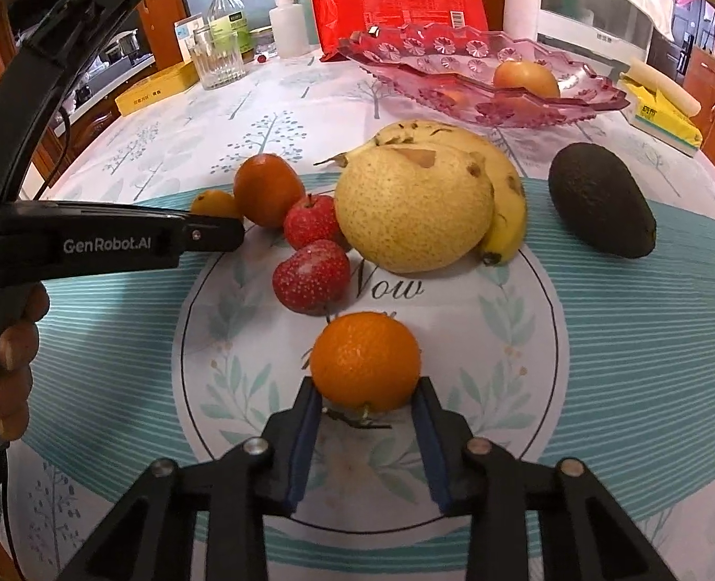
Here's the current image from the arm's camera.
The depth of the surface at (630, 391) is eleven centimetres.
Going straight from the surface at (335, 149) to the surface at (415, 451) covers twenty-two centimetres.
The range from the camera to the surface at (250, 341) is fifteen centimetres.
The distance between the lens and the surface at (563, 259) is sixteen centimetres.
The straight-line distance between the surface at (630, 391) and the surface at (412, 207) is fourteen centimetres.
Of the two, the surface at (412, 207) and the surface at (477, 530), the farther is the surface at (412, 207).
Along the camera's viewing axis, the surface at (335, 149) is twenty-four centimetres out.
